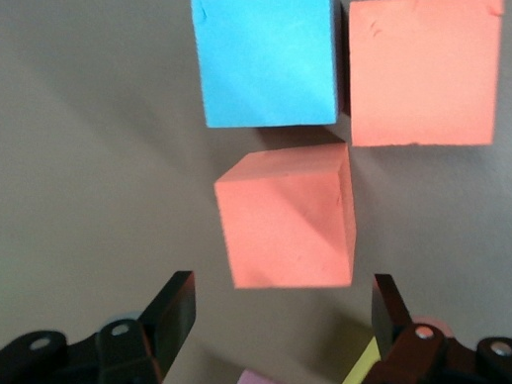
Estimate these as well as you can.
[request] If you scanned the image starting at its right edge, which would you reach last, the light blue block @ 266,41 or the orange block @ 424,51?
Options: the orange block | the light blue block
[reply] the light blue block
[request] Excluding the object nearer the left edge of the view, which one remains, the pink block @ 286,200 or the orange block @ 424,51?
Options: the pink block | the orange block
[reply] the orange block
